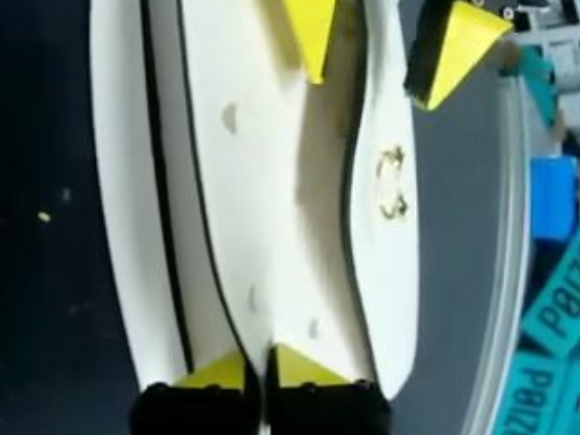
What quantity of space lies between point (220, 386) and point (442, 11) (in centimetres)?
12.1

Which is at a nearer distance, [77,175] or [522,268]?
[77,175]

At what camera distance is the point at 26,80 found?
9.6cm

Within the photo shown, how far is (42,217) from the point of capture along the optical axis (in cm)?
10.3

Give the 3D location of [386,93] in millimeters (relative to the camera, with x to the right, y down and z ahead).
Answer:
(37, -46, 137)

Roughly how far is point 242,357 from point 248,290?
0.060ft

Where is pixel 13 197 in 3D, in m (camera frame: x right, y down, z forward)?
(-0.084, -0.005, 0.096)

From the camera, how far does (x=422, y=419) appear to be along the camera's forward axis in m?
0.341

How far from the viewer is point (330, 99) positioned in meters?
0.129

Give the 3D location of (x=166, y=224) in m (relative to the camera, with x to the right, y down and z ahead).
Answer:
(-0.043, 0.003, 0.130)

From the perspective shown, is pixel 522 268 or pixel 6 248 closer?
pixel 6 248

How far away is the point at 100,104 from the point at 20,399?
0.104 metres

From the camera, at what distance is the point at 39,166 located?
0.102 metres

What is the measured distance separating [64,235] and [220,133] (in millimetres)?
62

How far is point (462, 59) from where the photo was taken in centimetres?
10.5

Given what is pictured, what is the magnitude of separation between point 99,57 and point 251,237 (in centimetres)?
8.0

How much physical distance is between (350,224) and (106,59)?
0.326 feet

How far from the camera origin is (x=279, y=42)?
113 millimetres

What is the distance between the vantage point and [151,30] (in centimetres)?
12.0

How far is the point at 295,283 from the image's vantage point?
122mm

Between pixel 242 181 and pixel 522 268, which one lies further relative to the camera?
pixel 522 268

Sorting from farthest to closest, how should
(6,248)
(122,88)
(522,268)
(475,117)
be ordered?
(522,268), (475,117), (122,88), (6,248)

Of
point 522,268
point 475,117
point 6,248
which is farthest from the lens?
point 522,268
